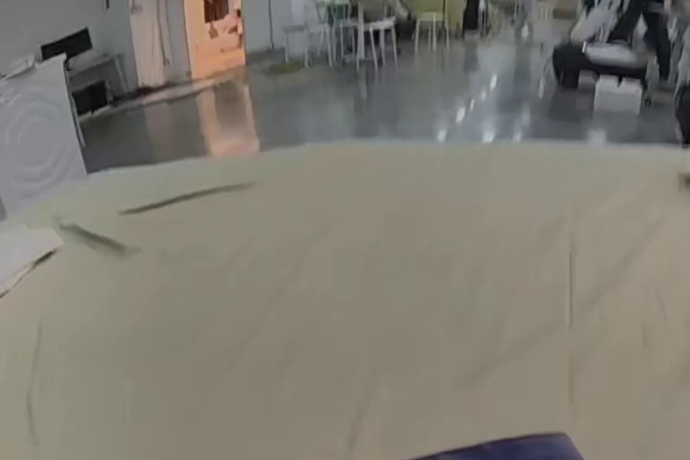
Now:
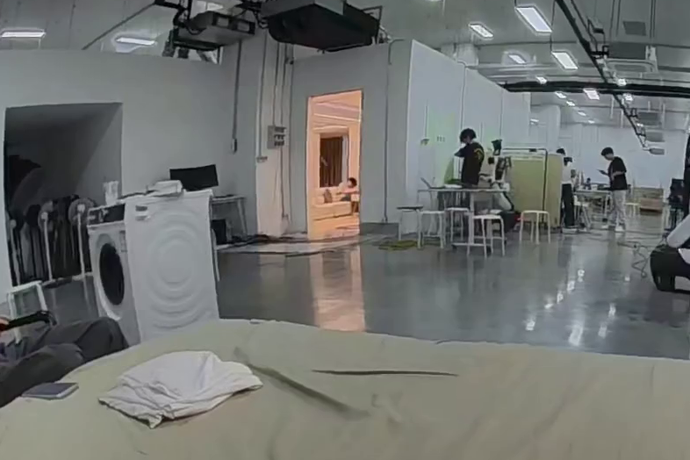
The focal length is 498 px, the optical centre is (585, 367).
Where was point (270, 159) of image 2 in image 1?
[145, 7]
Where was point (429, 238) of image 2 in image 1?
[318, 56]
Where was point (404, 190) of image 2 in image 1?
[289, 11]
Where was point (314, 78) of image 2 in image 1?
out of view
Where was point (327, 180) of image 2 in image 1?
[213, 16]
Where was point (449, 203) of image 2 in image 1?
[338, 17]
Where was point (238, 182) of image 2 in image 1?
[113, 39]
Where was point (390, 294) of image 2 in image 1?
[280, 119]
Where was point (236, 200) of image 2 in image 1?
[113, 59]
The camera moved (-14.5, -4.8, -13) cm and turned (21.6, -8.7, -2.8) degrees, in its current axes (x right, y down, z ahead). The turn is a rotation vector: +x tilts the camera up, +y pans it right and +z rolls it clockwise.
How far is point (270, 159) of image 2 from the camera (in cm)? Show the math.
Match in image 1: (145, 7)
Lens distortion: too large to triangulate
Estimated depth ≈ 587.9 cm
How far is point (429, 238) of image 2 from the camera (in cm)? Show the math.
Match in image 1: (318, 56)
Lens distortion: too large to triangulate
Estimated depth ≈ 593.0 cm
